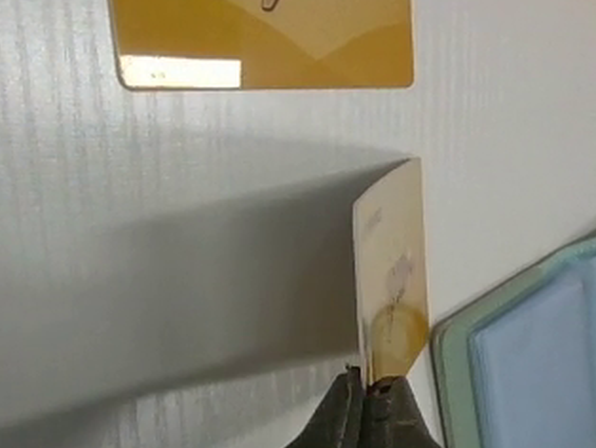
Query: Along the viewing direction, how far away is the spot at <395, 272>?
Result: 19.2 cm
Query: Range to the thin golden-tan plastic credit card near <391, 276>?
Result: 18.9 cm
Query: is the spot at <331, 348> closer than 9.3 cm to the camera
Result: No
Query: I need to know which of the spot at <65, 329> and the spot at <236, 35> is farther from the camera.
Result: The spot at <236, 35>
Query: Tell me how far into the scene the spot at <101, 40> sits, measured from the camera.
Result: 14.9 cm
